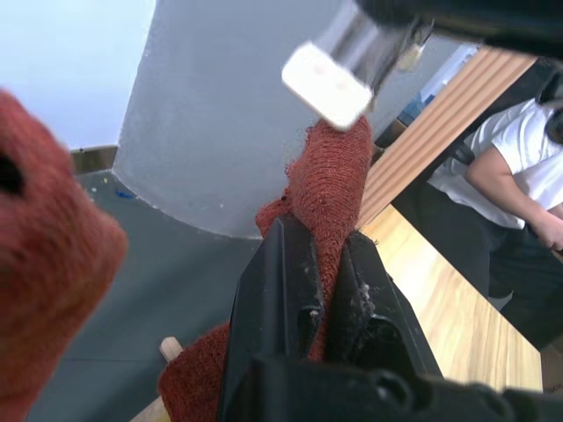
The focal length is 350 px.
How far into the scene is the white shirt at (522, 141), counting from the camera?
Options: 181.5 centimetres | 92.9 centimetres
92.9 centimetres
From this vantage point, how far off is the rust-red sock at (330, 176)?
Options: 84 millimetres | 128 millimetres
84 millimetres
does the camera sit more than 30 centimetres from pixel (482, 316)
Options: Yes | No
Yes
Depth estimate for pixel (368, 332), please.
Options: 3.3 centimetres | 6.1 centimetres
6.1 centimetres
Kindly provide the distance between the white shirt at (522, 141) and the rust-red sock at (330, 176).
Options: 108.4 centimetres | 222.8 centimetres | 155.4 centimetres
108.4 centimetres
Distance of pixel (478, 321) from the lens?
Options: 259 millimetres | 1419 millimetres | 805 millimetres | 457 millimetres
457 millimetres
